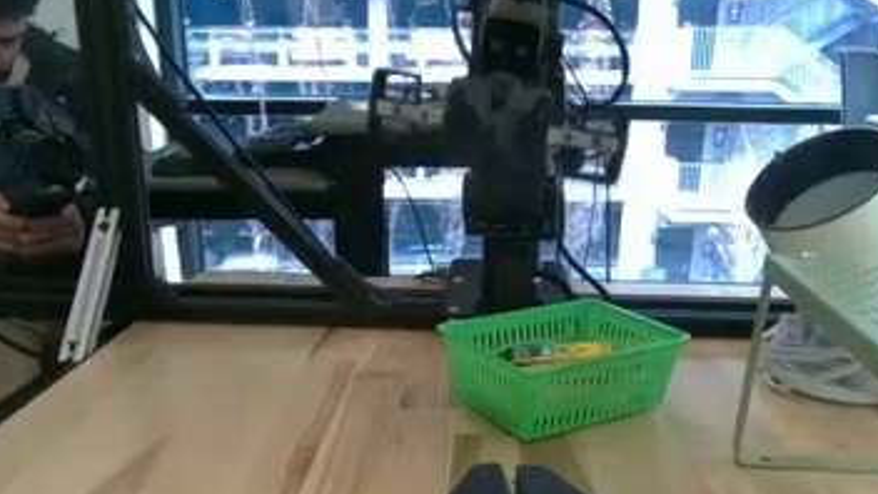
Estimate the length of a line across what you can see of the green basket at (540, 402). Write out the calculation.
Actual size: about 16.5 cm
Opposite edges: (455, 387), (681, 348)
Size in pixels = sqrt((681 - 455)^2 + (387 - 348)^2) = 229 px
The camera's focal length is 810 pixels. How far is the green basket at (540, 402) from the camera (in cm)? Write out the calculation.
Distance = focal length * actual size / size in pixels = 810 * 16.5 / 229 = 58.4 cm
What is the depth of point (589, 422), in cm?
56.7
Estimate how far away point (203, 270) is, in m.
0.86
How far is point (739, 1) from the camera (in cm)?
341.0
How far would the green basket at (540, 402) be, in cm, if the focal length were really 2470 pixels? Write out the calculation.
Distance = focal length * actual size / size in pixels = 2470 * 16.5 / 229 = 178.0 cm
